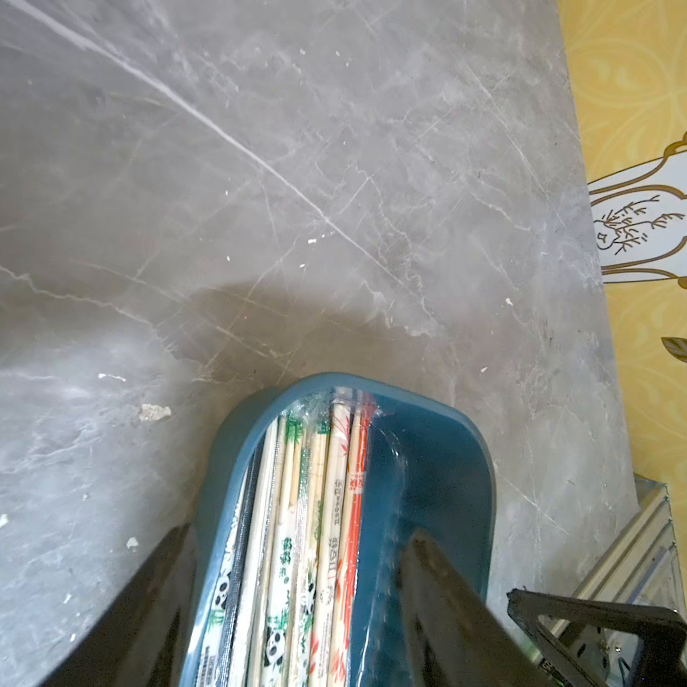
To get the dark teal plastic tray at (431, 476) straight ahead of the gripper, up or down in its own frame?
You'd move down.
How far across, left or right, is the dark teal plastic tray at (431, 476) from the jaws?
9.0 centimetres to the right.
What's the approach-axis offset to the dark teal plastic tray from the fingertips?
The dark teal plastic tray is 11.7 centimetres ahead.
